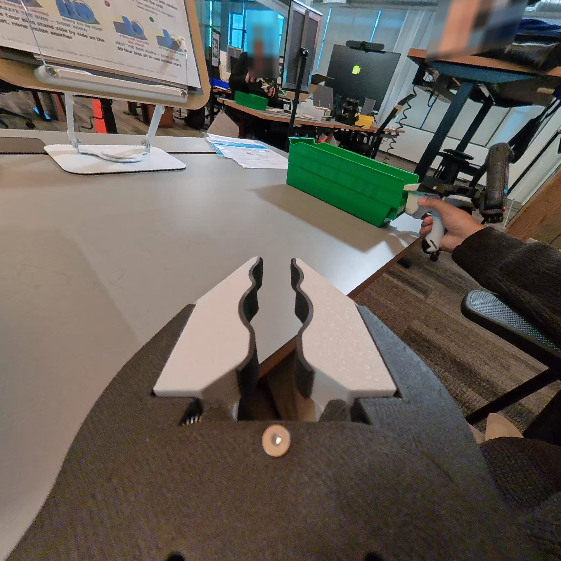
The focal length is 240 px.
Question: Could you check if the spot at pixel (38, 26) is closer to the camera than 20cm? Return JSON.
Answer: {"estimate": false}

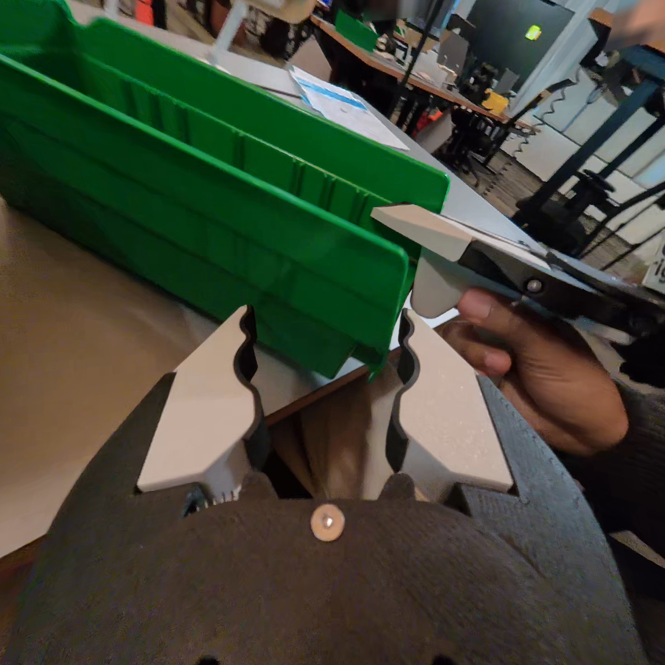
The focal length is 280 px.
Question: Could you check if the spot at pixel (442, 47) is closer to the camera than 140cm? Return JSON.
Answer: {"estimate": false}

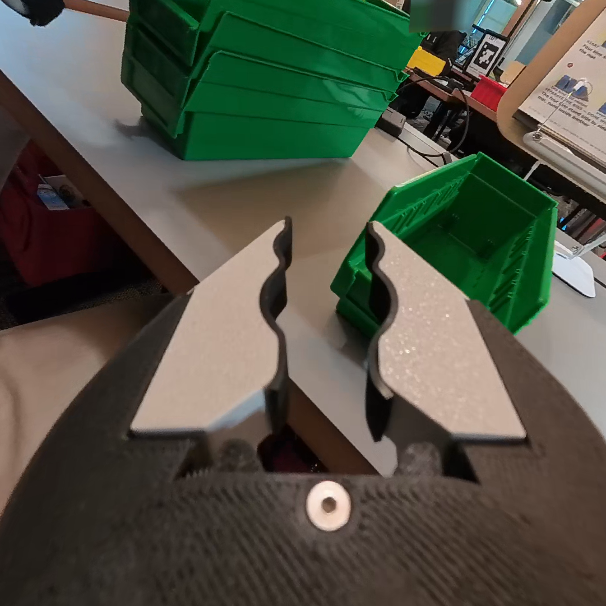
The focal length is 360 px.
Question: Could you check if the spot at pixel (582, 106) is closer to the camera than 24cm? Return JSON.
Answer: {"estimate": false}

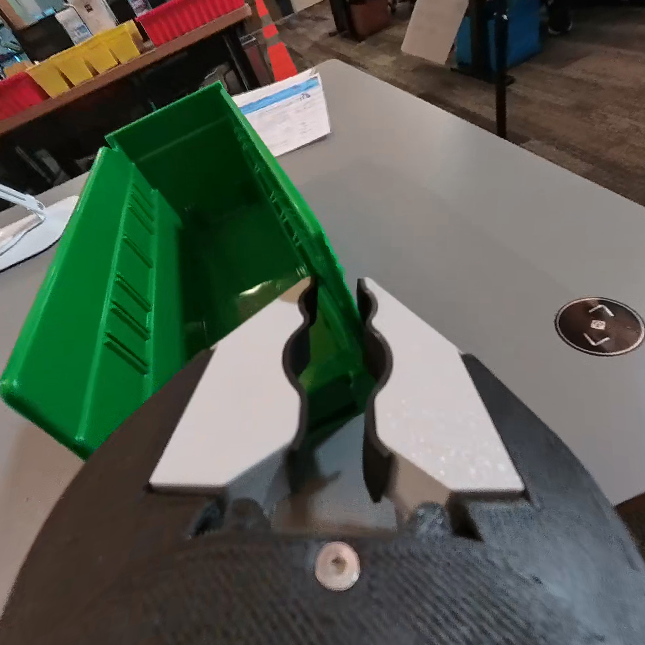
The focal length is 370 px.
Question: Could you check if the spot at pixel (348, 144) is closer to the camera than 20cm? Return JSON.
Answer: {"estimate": false}

